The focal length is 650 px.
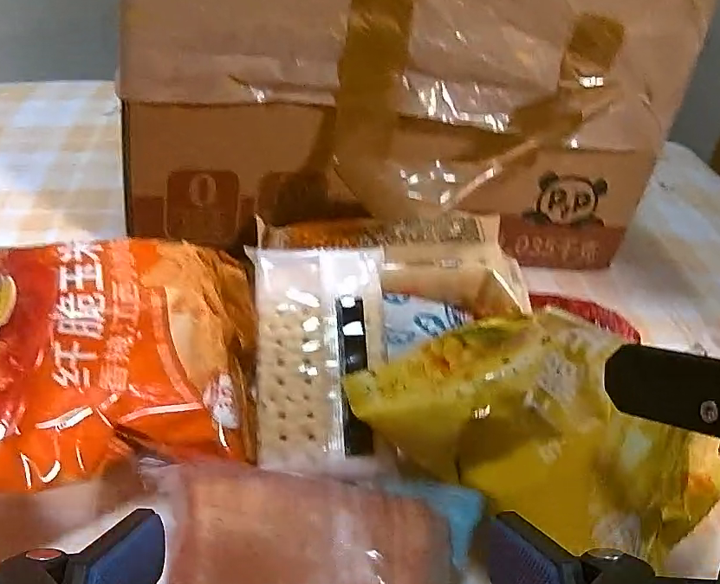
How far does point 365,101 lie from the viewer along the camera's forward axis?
0.946 feet

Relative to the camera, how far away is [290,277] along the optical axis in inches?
9.52

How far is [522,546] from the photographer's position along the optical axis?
112mm

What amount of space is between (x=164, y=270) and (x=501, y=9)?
0.189 meters

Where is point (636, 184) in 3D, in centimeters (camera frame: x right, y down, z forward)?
(16.2, -6.6, 35.2)

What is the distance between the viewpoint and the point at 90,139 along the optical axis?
1.390 feet

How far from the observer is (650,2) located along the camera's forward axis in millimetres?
278

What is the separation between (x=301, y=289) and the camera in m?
0.239

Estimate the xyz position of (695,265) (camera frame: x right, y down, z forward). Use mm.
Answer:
(246, -25, 429)

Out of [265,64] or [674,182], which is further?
[674,182]

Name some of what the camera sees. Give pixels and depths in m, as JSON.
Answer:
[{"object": "crinkled orange foil bag", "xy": [78, 362], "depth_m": 0.197}, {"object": "white perforated cracker sleeve", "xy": [303, 362], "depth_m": 0.225}]

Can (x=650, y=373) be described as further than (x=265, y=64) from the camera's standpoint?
No

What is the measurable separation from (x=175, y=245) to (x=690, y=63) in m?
0.282

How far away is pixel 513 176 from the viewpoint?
335 millimetres

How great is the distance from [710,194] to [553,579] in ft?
1.910

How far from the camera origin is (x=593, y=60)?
29.6 centimetres

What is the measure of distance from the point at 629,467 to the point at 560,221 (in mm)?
203

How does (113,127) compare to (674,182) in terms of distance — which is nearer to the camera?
(113,127)
